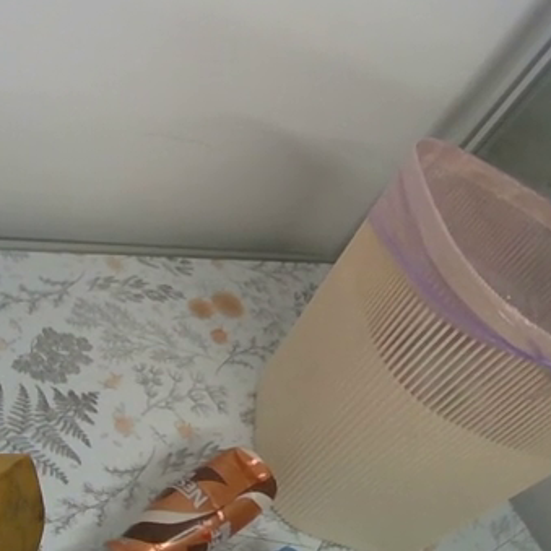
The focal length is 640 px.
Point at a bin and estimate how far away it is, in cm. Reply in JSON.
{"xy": [433, 392], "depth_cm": 44.4}
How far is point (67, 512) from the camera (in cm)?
46.5
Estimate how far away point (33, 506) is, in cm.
9.4
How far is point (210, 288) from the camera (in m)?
0.738
